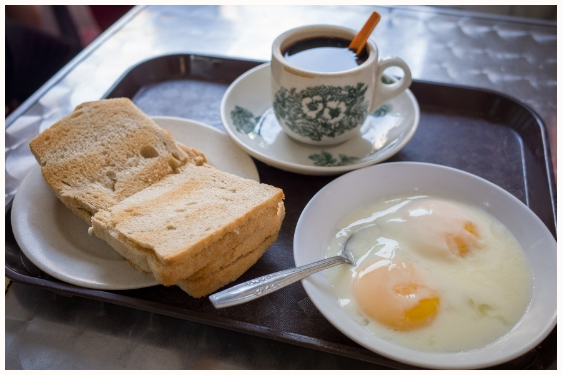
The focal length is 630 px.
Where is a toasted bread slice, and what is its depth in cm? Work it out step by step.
Pixel: (189, 220)
Endpoints: (103, 239), (283, 197)
Size in the image = sqrt((283 - 103)^2 + (239 - 197)^2) = 185 px
Real size ≈ 11.2 cm
Depth = focal length * real size / size in the image = 630 * 11.2 / 185 = 38.1 cm
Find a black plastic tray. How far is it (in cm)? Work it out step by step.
Pixel: (436, 140)
Endpoints: (9, 238), (548, 163)
Size in the image = sqrt((548 - 9)^2 + (238 - 163)^2) = 544 px
Real size ≈ 41.3 cm
Depth = focal length * real size / size in the image = 630 * 41.3 / 544 = 47.8 cm
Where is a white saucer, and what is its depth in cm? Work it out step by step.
Pixel: (72, 235)
Endpoints: (29, 257), (235, 145)
Size in the image = sqrt((235 - 29)^2 + (257 - 145)^2) = 234 px
Real size ≈ 15.2 cm
Depth = focal length * real size / size in the image = 630 * 15.2 / 234 = 40.9 cm
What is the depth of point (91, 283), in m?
0.371
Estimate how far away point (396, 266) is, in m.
0.371
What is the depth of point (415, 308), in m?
0.352
